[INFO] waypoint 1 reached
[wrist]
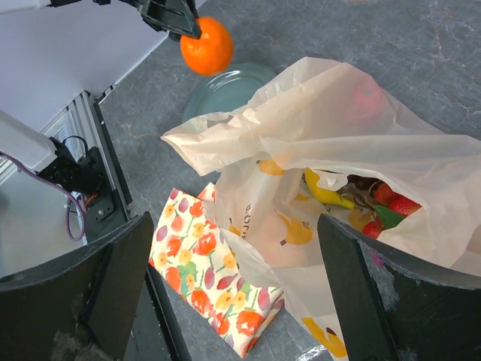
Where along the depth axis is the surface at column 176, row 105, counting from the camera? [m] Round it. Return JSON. {"value_m": 0.67}
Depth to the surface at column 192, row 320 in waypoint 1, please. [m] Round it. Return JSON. {"value_m": 0.51}
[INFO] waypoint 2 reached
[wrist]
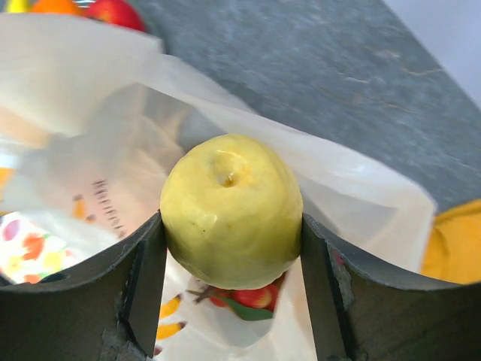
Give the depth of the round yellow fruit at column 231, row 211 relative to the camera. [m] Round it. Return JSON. {"value_m": 0.12}
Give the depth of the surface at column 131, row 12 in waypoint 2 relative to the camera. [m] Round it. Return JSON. {"value_m": 0.38}
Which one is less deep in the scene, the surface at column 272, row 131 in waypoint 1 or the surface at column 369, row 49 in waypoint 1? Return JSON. {"value": "surface at column 272, row 131 in waypoint 1"}
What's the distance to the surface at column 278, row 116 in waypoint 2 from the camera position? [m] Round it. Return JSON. {"value_m": 0.45}
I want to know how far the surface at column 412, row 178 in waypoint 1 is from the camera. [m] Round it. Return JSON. {"value_m": 0.28}
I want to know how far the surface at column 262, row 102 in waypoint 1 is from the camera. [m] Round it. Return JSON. {"value_m": 0.35}
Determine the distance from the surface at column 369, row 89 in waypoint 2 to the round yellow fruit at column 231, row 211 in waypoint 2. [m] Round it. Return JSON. {"value_m": 0.42}
